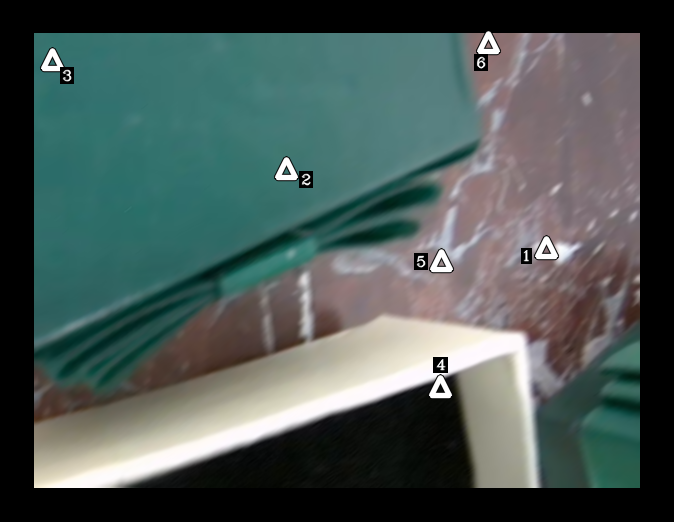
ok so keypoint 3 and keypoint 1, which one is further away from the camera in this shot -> Given keypoint 3 and keypoint 1, the farther one from the lens is keypoint 1.
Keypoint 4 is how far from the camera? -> The z-distance from the camera to keypoint 4 is 109 mm.
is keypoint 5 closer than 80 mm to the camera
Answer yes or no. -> no
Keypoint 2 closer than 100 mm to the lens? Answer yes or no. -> yes
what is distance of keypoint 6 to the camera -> The distance between the lens and keypoint 6 is 157 mm.
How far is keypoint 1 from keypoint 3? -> In the real scene, keypoint 1 and keypoint 3 are separated by 138 mm, point to point.
